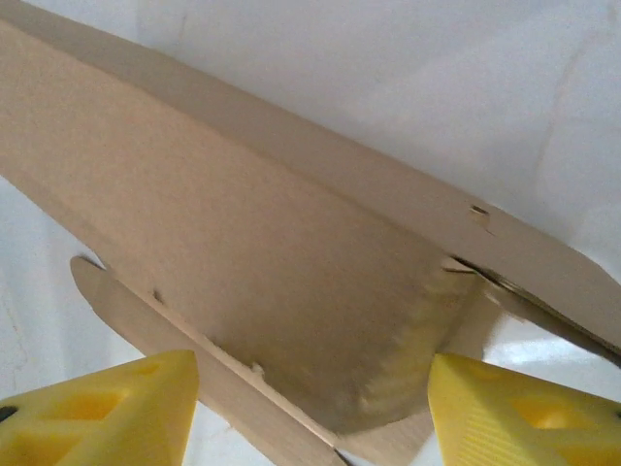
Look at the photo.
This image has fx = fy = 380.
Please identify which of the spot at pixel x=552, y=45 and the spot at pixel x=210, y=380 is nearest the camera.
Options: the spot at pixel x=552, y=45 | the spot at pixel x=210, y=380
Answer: the spot at pixel x=552, y=45
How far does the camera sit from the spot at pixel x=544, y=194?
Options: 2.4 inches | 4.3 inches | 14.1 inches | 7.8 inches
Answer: 7.8 inches
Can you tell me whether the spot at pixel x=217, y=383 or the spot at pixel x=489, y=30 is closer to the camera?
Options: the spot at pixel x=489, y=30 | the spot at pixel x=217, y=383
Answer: the spot at pixel x=489, y=30
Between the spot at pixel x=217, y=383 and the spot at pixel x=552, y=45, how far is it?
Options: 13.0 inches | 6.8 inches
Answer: 13.0 inches
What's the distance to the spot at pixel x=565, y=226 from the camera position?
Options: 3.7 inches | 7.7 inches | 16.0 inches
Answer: 7.7 inches
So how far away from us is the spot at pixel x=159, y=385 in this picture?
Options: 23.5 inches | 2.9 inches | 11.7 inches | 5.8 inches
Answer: 2.9 inches
